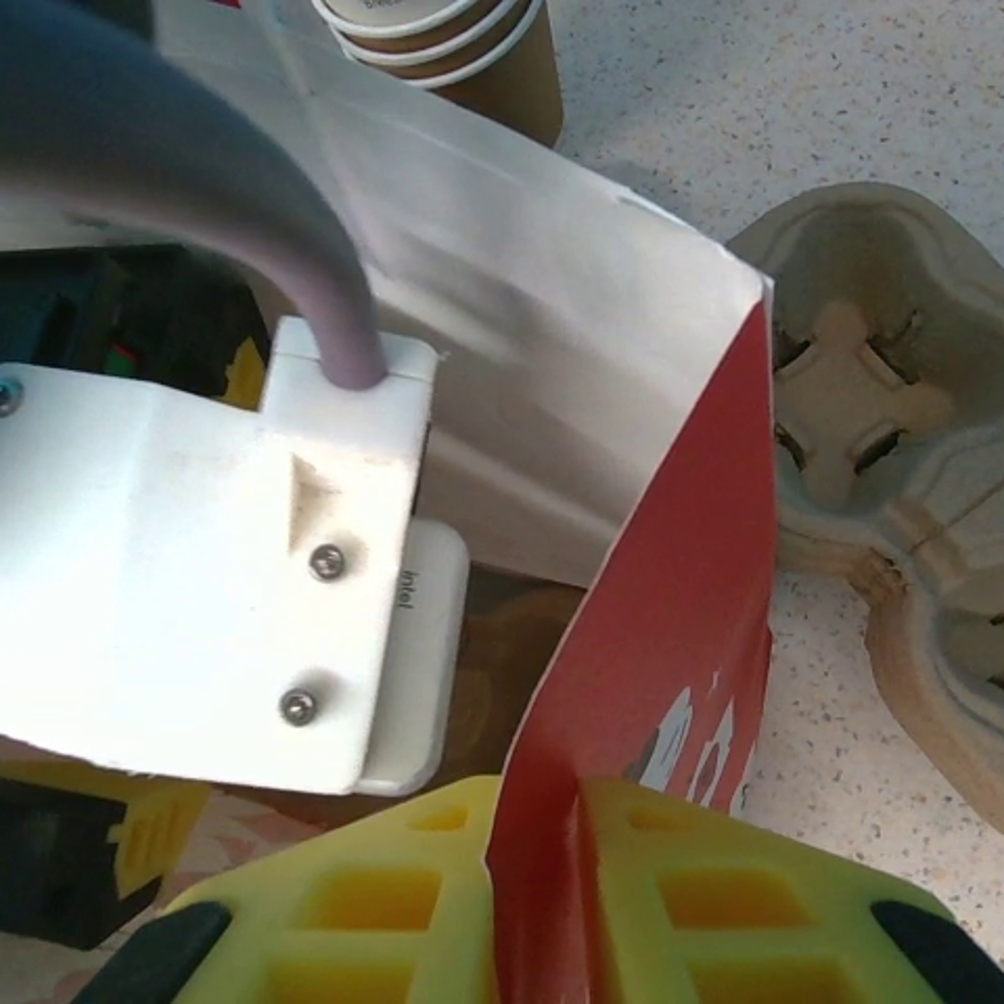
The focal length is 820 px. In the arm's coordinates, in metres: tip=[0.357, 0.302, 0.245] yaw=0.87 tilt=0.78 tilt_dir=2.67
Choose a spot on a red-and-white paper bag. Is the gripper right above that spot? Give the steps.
Red-and-white paper bag: at (676, 628)
Where the gripper would land: (544, 814)
Error right in the image ≈ 0.015 m
Error up in the image ≈ 0.022 m
Image right, in the arm's axes = (cos(yaw), sin(yaw)) = (cos(0.87), sin(0.87)) = (0.645, 0.764)
Image up, in the arm's axes = (-sin(yaw), cos(yaw)) = (-0.764, 0.645)
Move = error right × image right + error up × image up = 0.015 × (0.645, 0.764) + 0.022 × (-0.764, 0.645) = (-0.007, 0.026) m
Target = tip + move = (0.357, 0.302) + (-0.007, 0.026) = (0.350, 0.328) m
Distance to move = √((-0.007)² + 0.026²) = 0.027 m
Lined up (within 0.02 m)? 0.027 ≥ 0.02, so no
